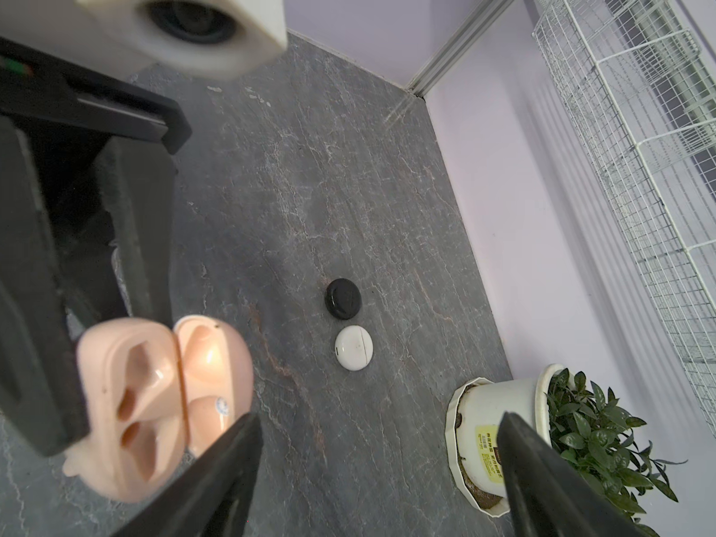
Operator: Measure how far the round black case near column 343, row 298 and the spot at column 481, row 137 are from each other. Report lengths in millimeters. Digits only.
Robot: 487
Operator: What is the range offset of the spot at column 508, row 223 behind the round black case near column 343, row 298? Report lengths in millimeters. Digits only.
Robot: 209
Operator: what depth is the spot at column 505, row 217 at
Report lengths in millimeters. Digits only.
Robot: 599
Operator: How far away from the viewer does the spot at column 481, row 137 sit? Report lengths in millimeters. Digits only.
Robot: 636
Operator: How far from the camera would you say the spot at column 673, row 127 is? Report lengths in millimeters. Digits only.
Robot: 401
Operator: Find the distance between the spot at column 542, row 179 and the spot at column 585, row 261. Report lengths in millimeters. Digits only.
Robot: 160
